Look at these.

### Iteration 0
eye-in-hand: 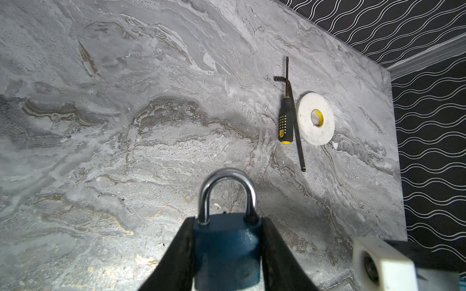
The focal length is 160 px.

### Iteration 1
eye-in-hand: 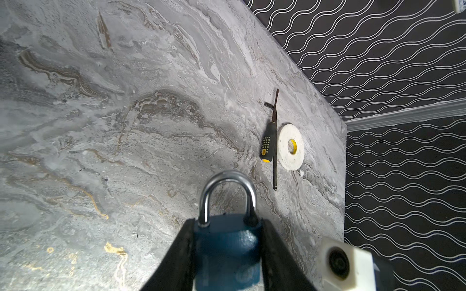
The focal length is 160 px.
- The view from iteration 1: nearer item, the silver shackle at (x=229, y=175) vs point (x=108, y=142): the silver shackle at (x=229, y=175)
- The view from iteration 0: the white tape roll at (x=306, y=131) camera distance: 36.9 centimetres
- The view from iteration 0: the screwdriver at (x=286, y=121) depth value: 33.2 centimetres
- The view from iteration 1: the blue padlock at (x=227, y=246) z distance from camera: 7.8 centimetres
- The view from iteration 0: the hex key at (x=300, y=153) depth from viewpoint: 35.7 centimetres
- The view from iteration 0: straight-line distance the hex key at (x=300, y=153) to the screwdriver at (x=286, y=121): 8.1 centimetres
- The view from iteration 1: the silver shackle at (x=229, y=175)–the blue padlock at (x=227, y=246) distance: 3.1 centimetres
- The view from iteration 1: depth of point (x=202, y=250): 7.7 centimetres
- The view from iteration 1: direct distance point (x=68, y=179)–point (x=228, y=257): 22.3 centimetres
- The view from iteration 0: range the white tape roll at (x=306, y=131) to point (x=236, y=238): 34.2 centimetres
